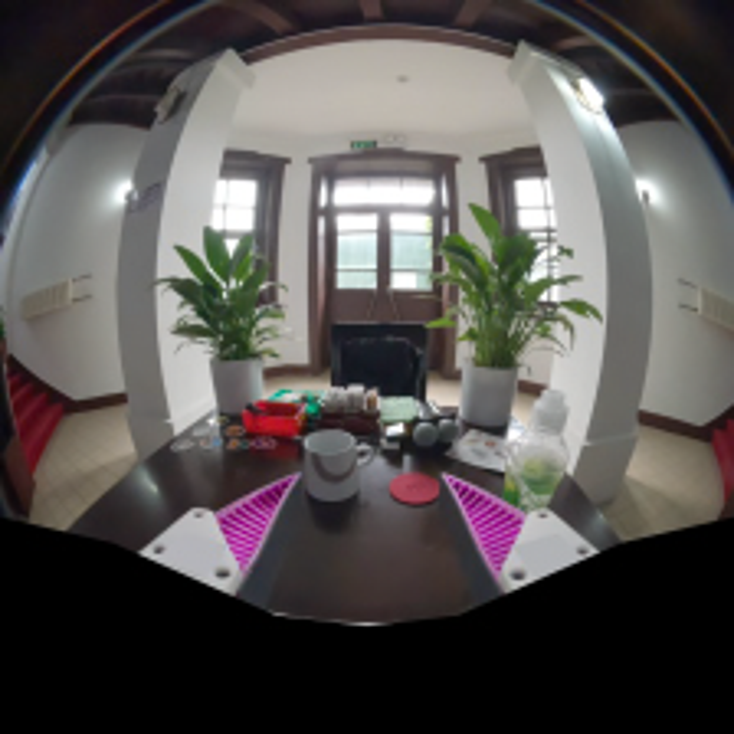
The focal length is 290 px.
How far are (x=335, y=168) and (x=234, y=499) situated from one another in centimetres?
404.2

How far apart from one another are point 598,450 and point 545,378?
2.131 meters

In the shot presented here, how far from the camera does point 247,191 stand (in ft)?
10.284

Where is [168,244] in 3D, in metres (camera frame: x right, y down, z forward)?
(-1.008, -0.611, 1.074)

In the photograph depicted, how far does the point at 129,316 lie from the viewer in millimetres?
1100

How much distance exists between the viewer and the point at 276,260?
11.205 ft

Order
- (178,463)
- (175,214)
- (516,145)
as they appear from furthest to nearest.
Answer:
(516,145) → (175,214) → (178,463)

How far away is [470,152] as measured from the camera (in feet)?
9.196

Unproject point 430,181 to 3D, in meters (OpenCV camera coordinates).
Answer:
(0.864, -2.555, 3.322)

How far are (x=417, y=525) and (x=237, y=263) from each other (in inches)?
27.79

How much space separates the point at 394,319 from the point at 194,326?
3.356m

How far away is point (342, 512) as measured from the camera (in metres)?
0.401

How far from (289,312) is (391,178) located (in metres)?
2.348

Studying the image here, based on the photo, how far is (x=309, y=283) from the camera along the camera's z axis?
3497 mm

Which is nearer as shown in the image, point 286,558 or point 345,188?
point 286,558

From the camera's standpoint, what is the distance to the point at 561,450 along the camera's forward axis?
221 mm

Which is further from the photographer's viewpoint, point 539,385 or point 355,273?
point 355,273

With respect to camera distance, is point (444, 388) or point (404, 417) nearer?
point (404, 417)

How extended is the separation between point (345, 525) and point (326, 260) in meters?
3.735

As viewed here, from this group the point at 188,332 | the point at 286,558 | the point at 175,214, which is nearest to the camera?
the point at 286,558

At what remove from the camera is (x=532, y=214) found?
271.3cm

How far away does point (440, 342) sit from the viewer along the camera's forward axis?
12.796 feet

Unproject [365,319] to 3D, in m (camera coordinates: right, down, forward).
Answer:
(-0.048, -0.632, 3.909)
